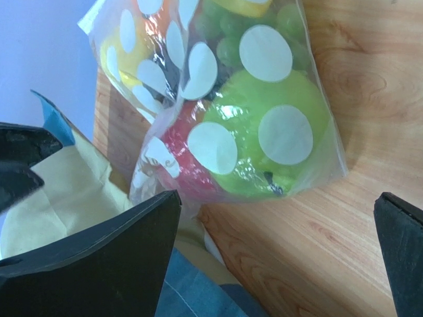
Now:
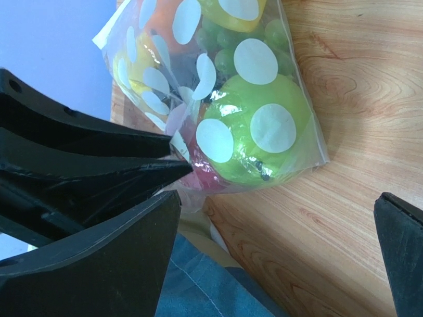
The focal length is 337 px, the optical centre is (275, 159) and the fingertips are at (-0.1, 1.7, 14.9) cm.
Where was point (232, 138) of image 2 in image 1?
[236, 146]
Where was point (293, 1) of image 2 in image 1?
out of view
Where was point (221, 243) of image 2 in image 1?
[216, 254]
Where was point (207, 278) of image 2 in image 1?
[203, 302]
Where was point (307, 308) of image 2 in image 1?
out of view
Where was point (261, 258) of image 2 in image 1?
[263, 274]
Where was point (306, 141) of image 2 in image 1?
[324, 150]
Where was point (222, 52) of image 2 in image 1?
[225, 41]
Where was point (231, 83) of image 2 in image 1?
[236, 80]
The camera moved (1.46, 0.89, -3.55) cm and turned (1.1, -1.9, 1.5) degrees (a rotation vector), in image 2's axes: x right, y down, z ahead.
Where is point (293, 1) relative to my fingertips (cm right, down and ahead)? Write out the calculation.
Same point in image 1: out of view, so can't triangulate
Depth by eye ≈ 26.5 cm
Right of the camera ≈ 1.4 cm
Down from the camera ≈ -12.6 cm
From the fingertips = (right, down, depth) - fingertips = (1.4, -12.6, 26.5) - (-0.1, 1.7, 14.9) = (1.5, -14.3, 11.6) cm
If I closed now, would that point be between the fingertips? no
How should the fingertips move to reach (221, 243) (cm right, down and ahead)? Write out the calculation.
Same point in image 1: (216, 254)
Lens distortion: small
With the camera's turn undone = (216, 254) rotated by (-1.1, 1.9, -1.5) degrees = (230, 262)
Shift in y = 262 - 243 = 19 px
Pixels from centre = 262 - 159 = 103 px
Depth = (focal length · move down - pixels from centre · move ahead) / shift = (337 · 0.89 - 103 · (-3.55)) / 19 = (299.93 - (-365.65)) / 19 = 665.58 / 19 = 35.0 cm
Right of the camera = (x - centre x) · depth / focal length = (221 - 275) · 35.0 / 337 = -5.6 cm
Down from the camera = (y - centre y) · depth / focal length = (243 - 159) · 35.0 / 337 = 8.7 cm
From the fingertips = (right, down, depth) - fingertips = (-5.6, 8.7, 35.0) - (-0.1, 1.7, 14.9) = (-5.5, 7.0, 20.1) cm
If I closed now, would that point be between the fingertips? no
